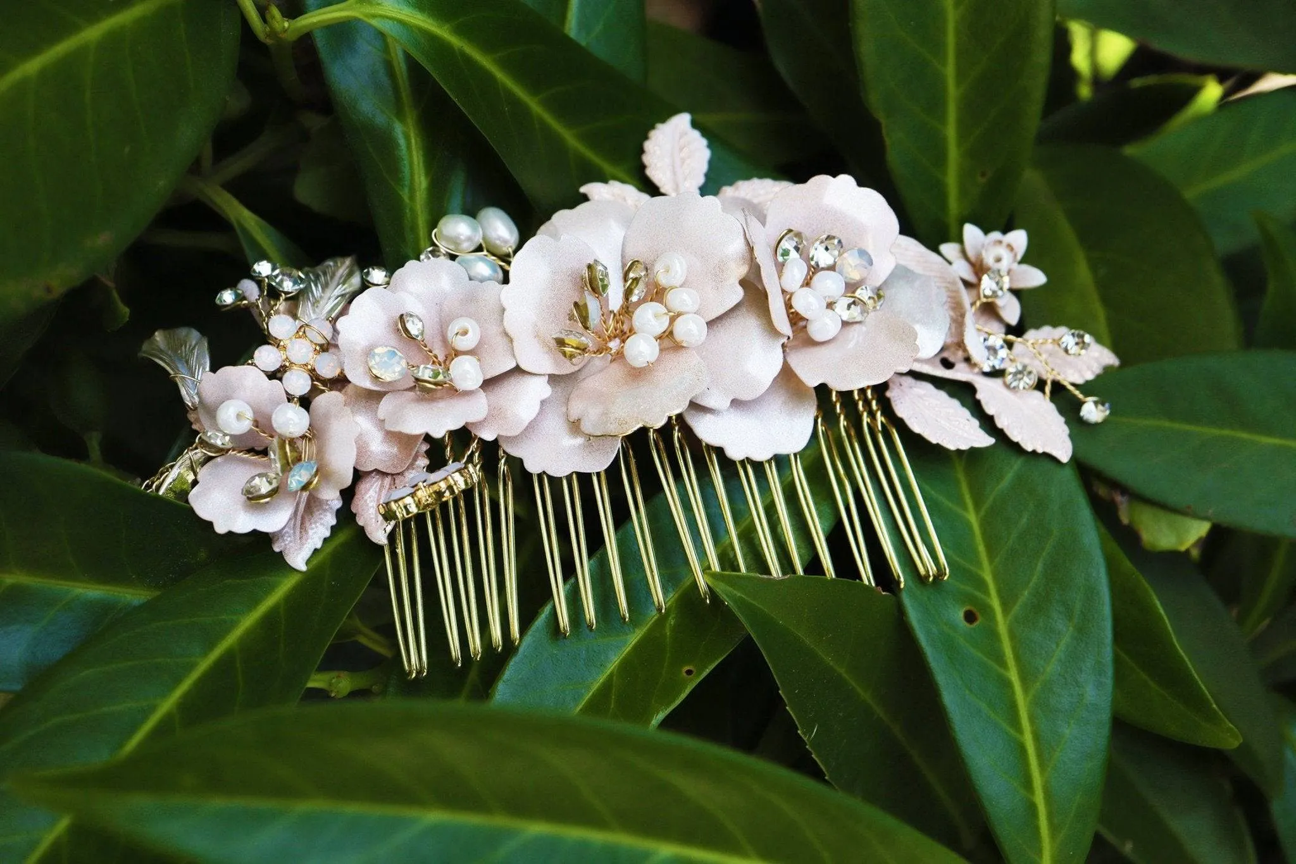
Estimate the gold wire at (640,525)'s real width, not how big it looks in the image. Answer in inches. Approximately 0.1in.
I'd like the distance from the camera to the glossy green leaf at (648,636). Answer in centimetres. 21.4cm.
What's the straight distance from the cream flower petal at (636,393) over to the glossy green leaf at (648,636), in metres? They're about 0.040m apart.
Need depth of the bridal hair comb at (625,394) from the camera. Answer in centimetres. Depth: 21.0cm.
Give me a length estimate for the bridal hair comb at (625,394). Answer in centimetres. Around 16.1cm, longest side.
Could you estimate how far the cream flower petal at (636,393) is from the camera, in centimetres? It's 21.0cm away.
